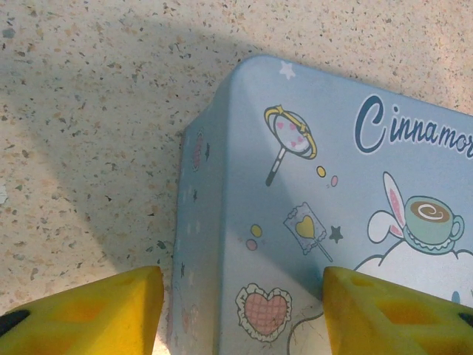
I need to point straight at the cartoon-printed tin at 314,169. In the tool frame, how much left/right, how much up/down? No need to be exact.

right by 0.02 metres, then up by 0.03 metres

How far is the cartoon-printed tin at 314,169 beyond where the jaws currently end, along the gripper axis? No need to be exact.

about 0.02 metres

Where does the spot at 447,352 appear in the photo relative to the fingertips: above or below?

below

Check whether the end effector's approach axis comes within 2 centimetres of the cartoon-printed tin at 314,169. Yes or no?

no

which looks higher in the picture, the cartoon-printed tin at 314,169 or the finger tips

the cartoon-printed tin at 314,169

